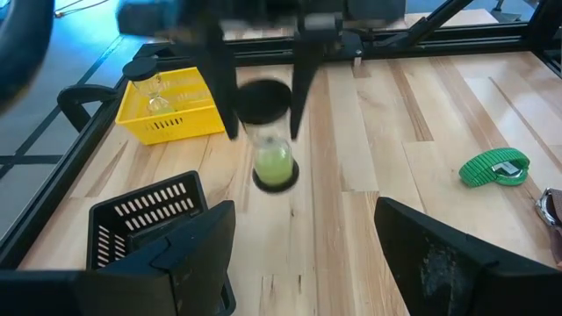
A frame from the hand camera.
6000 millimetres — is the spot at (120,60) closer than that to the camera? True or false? true
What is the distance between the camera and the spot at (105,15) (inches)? 127.0 inches from the camera.
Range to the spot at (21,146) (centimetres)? The spot at (21,146) sits about 180.6 centimetres away.
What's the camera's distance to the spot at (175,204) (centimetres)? 32.4 centimetres, roughly.
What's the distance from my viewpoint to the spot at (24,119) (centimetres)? 199.7 centimetres.
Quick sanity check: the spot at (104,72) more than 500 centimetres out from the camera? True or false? false
